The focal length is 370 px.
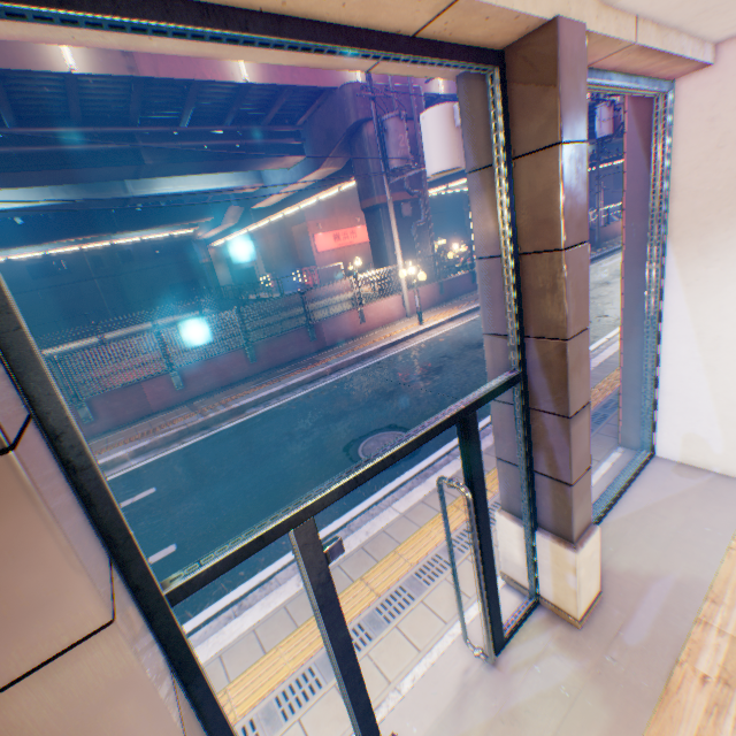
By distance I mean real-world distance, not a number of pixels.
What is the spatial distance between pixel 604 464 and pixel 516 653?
2911 mm

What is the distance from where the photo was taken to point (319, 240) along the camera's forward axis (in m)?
33.0

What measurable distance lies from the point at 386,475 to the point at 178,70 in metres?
13.9

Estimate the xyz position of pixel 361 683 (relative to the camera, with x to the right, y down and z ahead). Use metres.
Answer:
(-0.04, 1.83, 2.13)

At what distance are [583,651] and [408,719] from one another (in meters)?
1.48

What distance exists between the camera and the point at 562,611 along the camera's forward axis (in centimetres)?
320

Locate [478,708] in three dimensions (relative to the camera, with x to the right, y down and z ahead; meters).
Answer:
(0.83, 2.55, 2.75)

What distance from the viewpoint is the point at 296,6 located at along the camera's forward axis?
1.34 meters

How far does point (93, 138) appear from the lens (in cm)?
1320

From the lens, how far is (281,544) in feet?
16.6

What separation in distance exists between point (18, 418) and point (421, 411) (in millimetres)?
7284

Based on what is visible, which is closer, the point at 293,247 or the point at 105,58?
the point at 105,58

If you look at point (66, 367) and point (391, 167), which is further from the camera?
point (391, 167)

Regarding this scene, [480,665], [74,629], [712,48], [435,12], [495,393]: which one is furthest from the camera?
[712,48]

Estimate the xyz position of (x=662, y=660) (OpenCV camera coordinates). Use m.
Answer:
(2.24, 2.22, 2.80)

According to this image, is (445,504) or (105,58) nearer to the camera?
(445,504)

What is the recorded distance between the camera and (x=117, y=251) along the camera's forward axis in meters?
46.2

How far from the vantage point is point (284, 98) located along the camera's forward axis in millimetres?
14469

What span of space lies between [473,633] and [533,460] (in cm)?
169

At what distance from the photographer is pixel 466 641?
3.21 meters

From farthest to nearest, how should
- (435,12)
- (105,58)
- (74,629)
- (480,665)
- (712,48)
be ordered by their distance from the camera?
(105,58), (712,48), (480,665), (435,12), (74,629)

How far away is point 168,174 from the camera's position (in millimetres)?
15906

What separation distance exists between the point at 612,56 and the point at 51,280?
178ft
